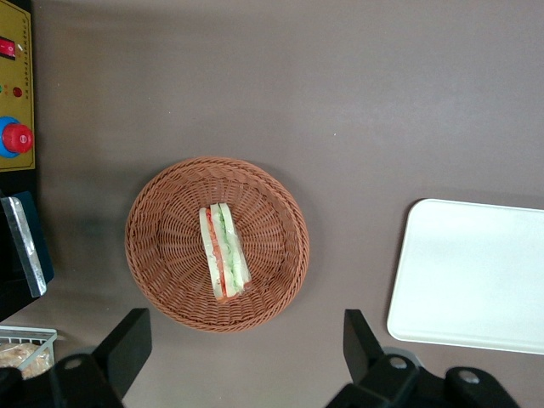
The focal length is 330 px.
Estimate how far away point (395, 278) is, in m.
0.580
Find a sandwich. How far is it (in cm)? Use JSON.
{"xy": [229, 272], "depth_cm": 47.1}
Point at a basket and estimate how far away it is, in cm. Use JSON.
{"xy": [163, 241], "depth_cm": 56.9}
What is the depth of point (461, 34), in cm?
49.0
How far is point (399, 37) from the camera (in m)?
0.494
